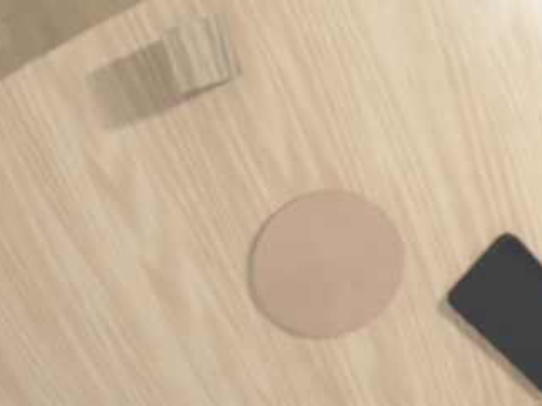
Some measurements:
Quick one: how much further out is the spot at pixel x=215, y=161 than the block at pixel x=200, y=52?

5.0 cm

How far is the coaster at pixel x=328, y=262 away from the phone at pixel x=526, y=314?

15.6 cm

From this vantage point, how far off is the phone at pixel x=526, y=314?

38.3 cm

